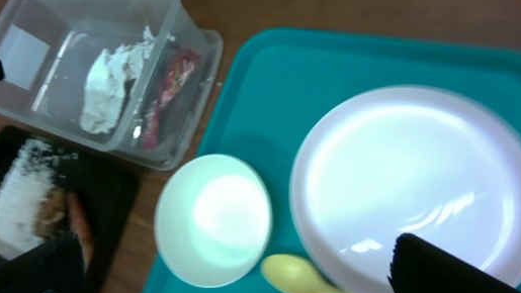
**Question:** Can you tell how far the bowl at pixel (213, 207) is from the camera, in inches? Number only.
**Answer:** 13.5

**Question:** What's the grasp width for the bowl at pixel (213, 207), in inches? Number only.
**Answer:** 4.4

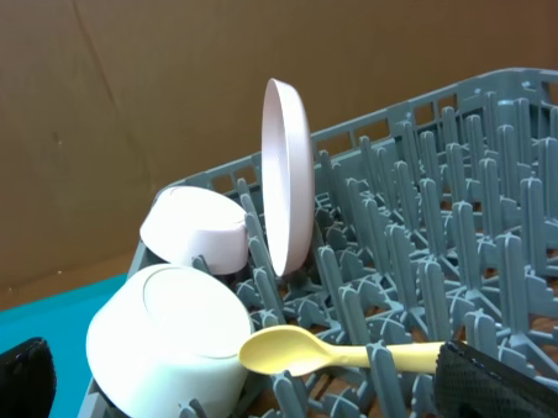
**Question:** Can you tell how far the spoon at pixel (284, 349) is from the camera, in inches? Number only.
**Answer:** 9.9

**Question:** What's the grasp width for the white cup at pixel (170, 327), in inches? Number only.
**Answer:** 4.3

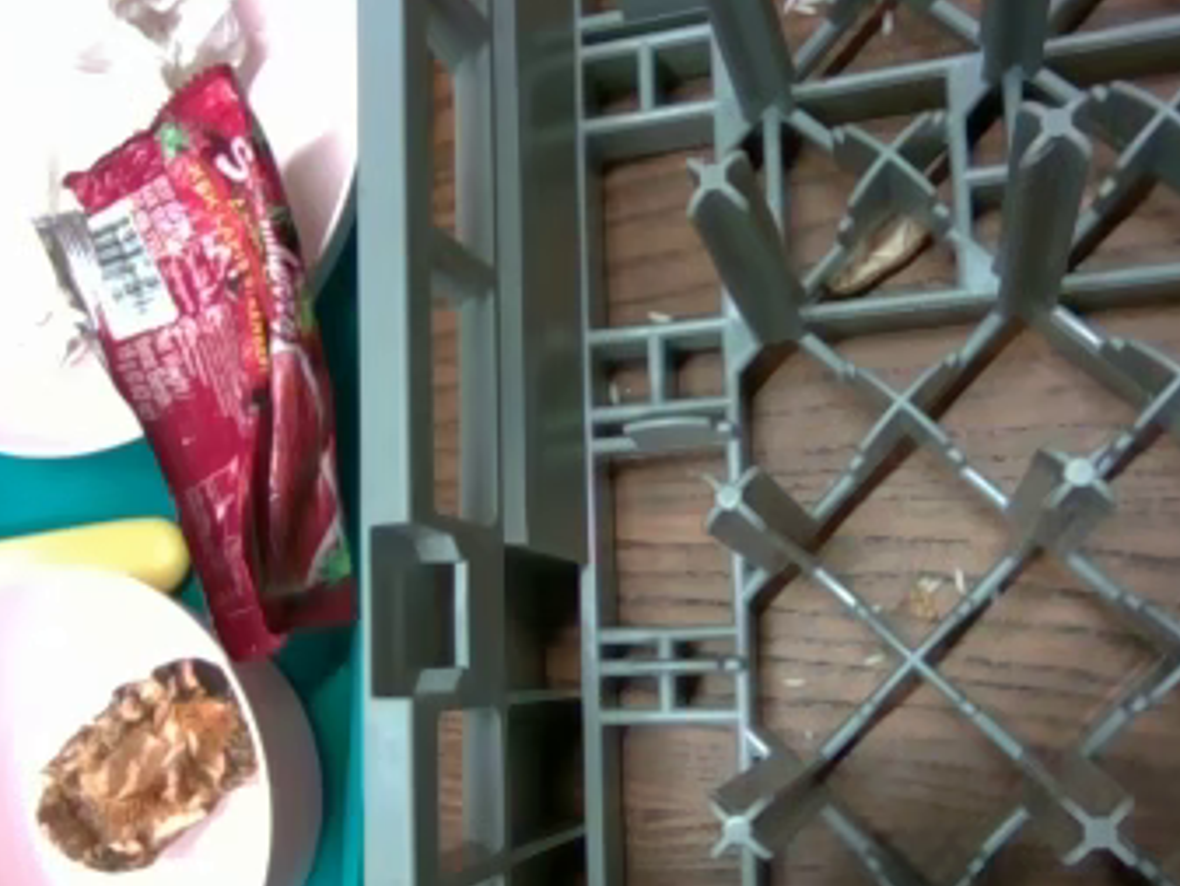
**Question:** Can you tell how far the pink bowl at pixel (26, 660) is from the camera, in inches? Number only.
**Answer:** 12.0

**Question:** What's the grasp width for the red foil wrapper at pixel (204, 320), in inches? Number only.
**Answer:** 1.9

